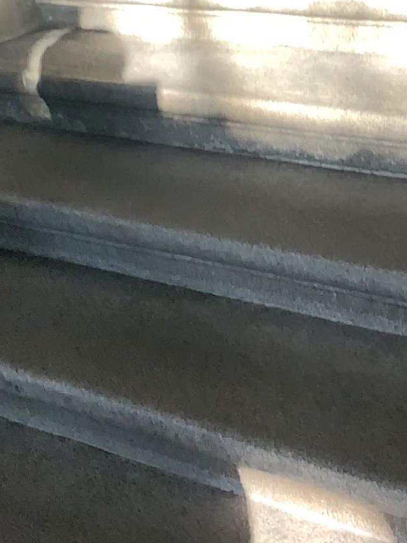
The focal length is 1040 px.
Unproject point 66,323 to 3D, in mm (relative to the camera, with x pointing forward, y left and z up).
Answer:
(1872, 241, -89)

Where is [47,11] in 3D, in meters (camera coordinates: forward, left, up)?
(2.56, 0.39, 0.64)

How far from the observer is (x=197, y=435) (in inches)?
62.9

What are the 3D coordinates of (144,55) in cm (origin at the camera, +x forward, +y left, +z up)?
(232, 14, 49)

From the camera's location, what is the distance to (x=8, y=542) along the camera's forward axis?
1.60 meters

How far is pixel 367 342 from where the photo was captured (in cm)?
171

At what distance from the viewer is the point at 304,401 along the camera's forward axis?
5.20 feet

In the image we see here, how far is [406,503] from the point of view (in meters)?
1.42

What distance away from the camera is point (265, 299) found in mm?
1822

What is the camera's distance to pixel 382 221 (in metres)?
1.78

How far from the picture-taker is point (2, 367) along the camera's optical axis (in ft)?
5.86

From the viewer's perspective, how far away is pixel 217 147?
6.81ft
